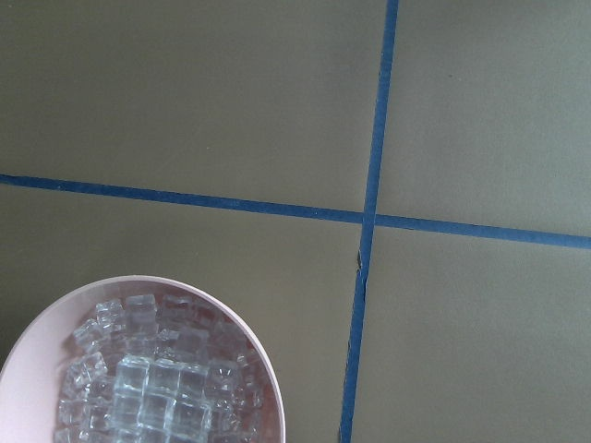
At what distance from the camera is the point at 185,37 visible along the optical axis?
406 millimetres

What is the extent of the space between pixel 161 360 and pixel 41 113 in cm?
26.9

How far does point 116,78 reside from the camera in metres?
0.409

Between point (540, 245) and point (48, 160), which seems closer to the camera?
point (540, 245)

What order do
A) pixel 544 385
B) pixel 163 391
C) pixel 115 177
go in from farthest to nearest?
pixel 115 177
pixel 544 385
pixel 163 391

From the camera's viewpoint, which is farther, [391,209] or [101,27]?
[101,27]

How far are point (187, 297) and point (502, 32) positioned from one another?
0.356 meters

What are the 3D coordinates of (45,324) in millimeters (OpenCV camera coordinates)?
(-177, 74, 301)

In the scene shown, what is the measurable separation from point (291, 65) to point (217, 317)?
235mm

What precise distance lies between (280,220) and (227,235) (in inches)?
1.96

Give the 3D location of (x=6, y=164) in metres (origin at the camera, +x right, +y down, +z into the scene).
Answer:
(-0.279, -0.053, 0.410)

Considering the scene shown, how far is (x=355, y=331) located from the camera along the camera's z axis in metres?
0.369

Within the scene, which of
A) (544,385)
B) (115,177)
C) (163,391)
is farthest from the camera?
(115,177)

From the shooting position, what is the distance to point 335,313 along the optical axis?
372 millimetres

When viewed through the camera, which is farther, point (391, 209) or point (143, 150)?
point (143, 150)

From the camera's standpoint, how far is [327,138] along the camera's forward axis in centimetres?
38.6

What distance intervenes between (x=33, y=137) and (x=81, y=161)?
0.055 metres

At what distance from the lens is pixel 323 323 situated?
1.219 ft

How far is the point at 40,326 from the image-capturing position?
11.73 inches

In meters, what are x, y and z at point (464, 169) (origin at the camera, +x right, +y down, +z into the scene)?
(0.146, -0.044, 0.373)

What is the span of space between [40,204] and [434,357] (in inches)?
15.17

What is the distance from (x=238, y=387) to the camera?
1.051ft

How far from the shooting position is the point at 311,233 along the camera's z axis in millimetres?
379
